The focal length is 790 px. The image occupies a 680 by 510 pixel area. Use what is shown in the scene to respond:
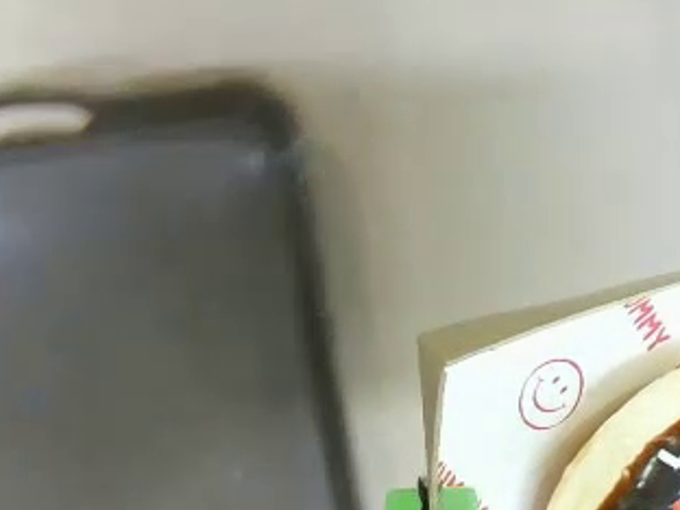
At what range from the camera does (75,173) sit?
371 millimetres

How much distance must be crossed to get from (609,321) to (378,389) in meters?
0.261

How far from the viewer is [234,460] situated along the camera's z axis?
1.341ft

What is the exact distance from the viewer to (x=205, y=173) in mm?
370

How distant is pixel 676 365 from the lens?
15.9cm

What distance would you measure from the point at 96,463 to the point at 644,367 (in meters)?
0.335

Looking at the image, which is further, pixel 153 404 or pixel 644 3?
pixel 153 404

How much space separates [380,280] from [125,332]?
132 millimetres

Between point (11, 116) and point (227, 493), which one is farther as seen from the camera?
point (227, 493)

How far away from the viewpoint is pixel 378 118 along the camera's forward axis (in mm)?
367

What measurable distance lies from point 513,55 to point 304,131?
105 millimetres

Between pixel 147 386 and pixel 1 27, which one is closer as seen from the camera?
pixel 1 27

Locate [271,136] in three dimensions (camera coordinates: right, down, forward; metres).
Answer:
(-0.032, -0.054, 0.361)

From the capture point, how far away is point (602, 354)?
6.04 inches

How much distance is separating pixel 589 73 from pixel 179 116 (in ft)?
0.640

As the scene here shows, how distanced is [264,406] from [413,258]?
10.7 cm

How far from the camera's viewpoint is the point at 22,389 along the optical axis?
1.318 feet

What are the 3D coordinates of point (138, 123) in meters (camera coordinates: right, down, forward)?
(-0.096, -0.062, 0.363)

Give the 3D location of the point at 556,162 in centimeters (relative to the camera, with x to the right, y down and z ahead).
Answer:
(10.4, -4.6, 37.2)

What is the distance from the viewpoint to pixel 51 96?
36.4 cm

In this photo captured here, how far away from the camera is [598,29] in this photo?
355mm
